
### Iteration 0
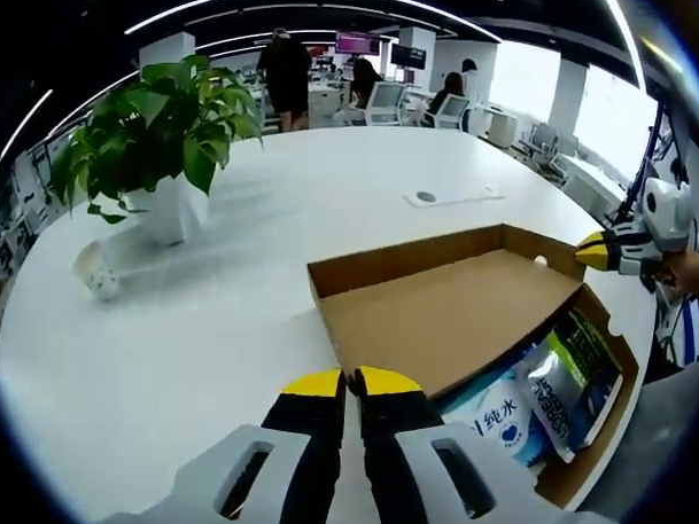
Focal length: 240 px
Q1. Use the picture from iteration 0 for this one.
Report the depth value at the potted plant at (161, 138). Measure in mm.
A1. I'd say 197 mm.

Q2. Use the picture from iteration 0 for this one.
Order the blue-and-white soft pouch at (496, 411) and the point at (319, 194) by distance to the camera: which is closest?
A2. The blue-and-white soft pouch at (496, 411) is closer to the camera.


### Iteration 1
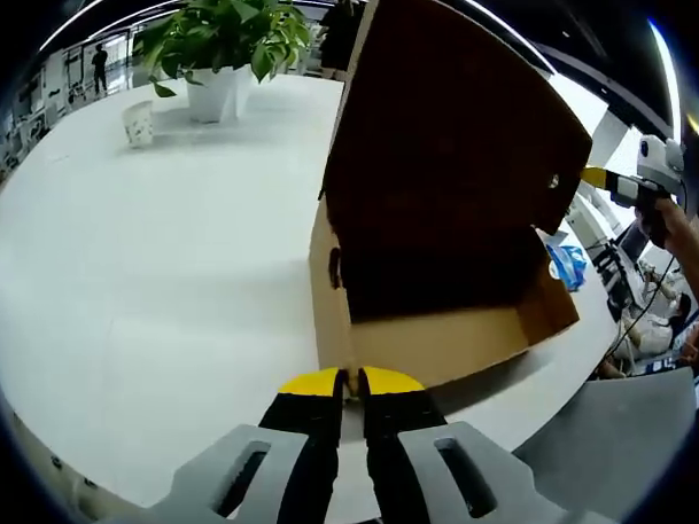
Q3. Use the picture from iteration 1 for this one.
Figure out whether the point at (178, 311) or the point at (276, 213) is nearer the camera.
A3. The point at (178, 311) is nearer.

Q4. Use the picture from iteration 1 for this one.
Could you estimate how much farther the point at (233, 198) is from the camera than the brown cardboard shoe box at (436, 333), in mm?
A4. Roughly 44 mm.

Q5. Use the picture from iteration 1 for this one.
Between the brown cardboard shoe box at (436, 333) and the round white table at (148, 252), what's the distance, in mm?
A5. That's roughly 328 mm.

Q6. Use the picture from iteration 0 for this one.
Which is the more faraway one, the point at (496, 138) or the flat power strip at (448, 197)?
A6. The point at (496, 138) sits farther back.

